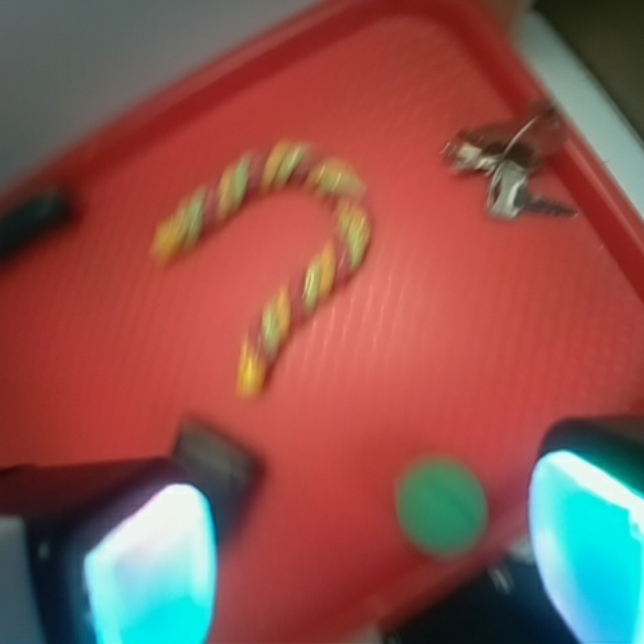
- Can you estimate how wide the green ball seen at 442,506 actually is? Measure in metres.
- 0.038 metres
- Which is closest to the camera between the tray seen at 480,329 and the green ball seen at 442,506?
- The green ball
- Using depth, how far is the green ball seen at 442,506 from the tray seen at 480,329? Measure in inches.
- 3.7 inches
